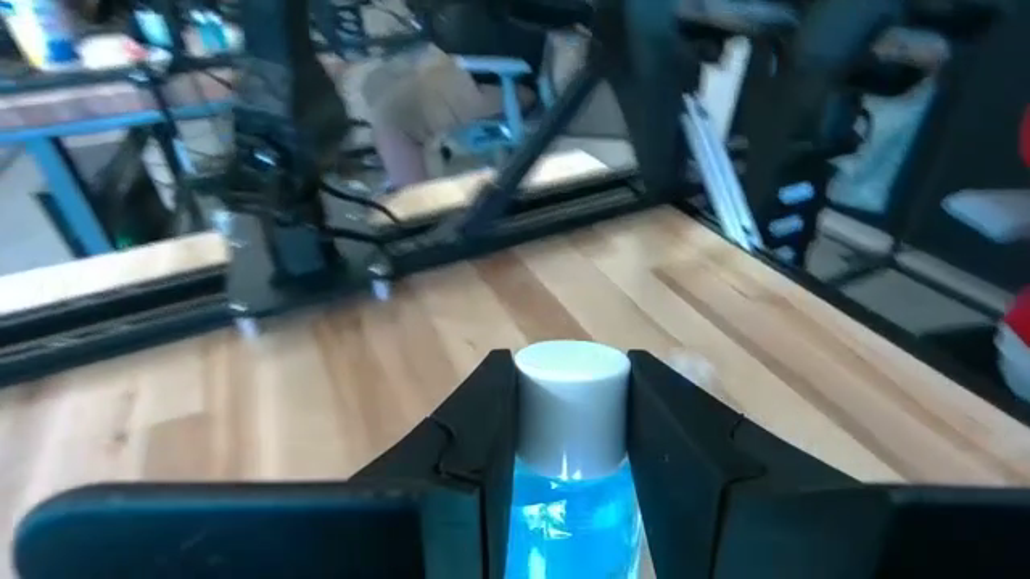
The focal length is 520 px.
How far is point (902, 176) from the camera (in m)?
1.98
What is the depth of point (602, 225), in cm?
52.2
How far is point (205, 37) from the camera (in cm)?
125.8
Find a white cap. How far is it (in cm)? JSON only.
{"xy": [573, 385], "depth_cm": 8.7}
